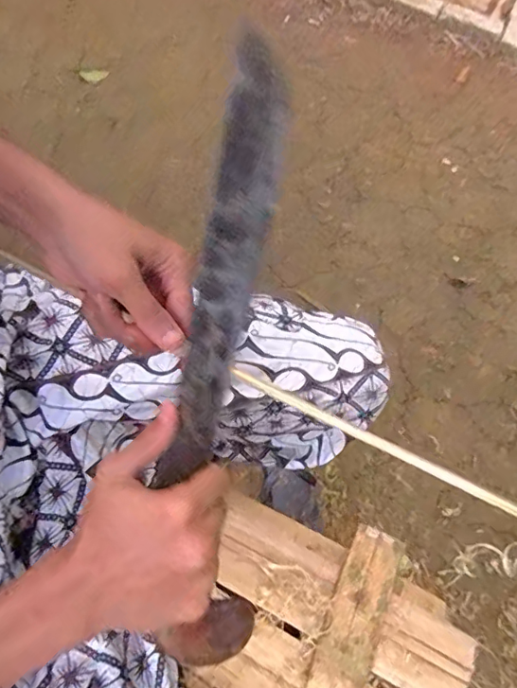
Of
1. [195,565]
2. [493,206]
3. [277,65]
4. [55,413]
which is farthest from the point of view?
[277,65]

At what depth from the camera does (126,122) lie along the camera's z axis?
4.911ft

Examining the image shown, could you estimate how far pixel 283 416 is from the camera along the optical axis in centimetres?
53.0

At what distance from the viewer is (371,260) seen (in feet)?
4.19

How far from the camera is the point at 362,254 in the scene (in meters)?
1.28

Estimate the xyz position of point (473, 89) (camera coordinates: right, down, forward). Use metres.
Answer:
(0.673, -0.796, 1.657)

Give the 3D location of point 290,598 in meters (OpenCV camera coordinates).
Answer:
(0.028, 0.226, 0.469)

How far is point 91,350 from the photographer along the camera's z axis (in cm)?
47.0

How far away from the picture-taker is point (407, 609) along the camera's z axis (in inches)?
18.58

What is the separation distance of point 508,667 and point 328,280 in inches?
32.50

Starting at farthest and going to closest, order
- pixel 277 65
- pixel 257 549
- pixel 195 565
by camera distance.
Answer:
pixel 277 65 → pixel 257 549 → pixel 195 565

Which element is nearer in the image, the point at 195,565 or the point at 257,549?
the point at 195,565

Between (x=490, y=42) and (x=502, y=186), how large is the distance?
25.82 inches

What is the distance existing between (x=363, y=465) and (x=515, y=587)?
34.0cm

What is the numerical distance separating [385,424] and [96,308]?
0.86 m

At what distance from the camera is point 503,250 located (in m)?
1.34

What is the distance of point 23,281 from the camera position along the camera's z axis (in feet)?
1.57

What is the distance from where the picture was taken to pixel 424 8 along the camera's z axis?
1.79 m

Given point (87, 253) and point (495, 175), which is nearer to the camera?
point (87, 253)

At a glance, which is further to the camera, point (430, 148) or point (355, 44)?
point (355, 44)

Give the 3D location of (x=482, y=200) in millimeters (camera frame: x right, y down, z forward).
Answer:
(586, -377, 1388)

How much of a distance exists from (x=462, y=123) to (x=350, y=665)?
5.043 ft

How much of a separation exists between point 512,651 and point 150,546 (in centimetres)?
88.8
